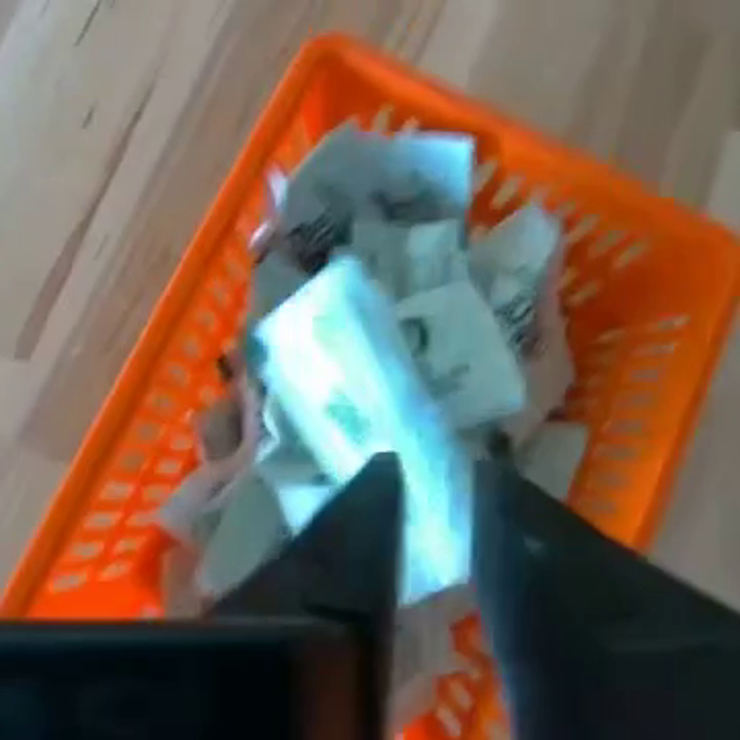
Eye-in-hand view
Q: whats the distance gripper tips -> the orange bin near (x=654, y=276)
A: about 9.7 cm
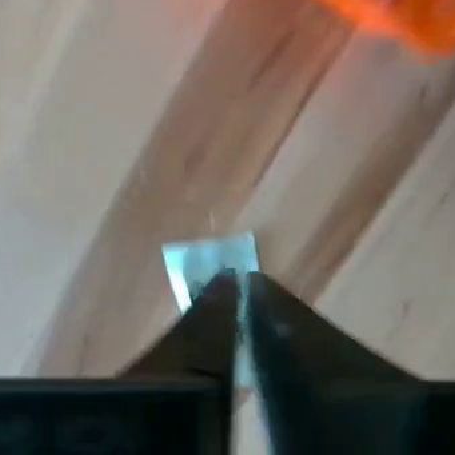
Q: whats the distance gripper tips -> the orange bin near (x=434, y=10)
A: about 11.8 cm
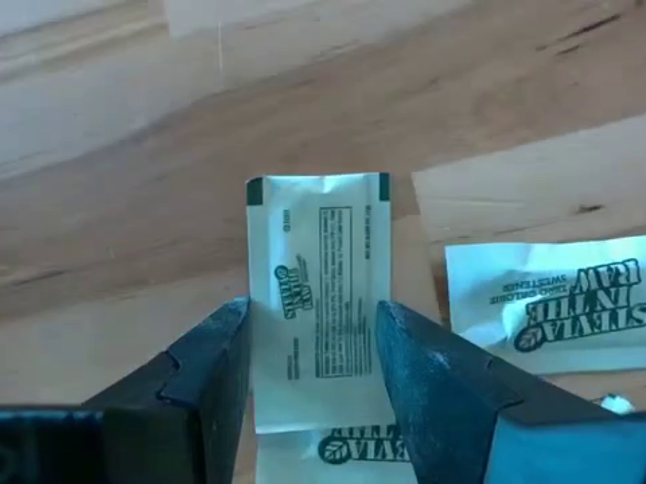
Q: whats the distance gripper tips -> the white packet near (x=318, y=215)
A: about 2.7 cm
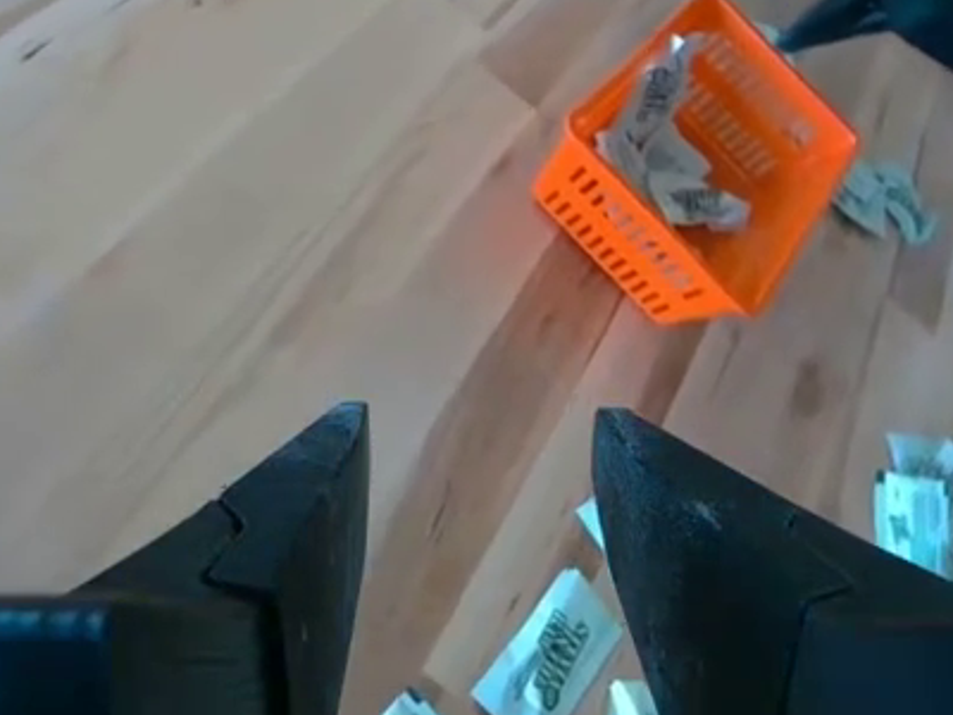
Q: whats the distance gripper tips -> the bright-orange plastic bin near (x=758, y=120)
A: about 36.4 cm
